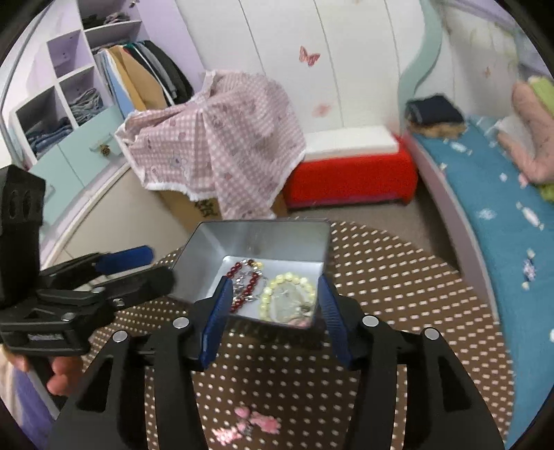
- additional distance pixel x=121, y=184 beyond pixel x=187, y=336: 65.0 centimetres
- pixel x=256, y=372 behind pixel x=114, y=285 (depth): 7.4 centimetres
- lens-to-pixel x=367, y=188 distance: 110.1 centimetres
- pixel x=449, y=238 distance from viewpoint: 87.1 centimetres
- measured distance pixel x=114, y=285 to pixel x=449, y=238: 130.8 centimetres
